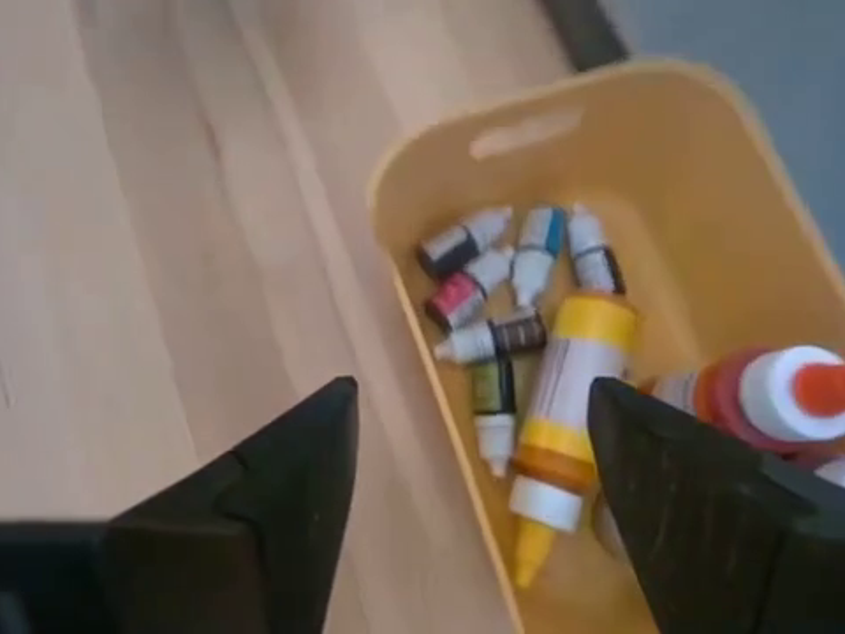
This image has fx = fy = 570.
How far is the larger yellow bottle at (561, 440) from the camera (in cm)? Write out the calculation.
True span ≈ 12.0 cm
Opposite edges: (523, 587), (601, 293)
Span in the image = sqrt((601 - 523)^2 + (587 - 293)^2) = 304 px
Distance = focal length * true span / span in the image = 570 * 12.0 / 304 = 22.5 cm
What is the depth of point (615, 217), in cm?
27.3
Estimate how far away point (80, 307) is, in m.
0.27
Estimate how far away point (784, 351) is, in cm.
16.4
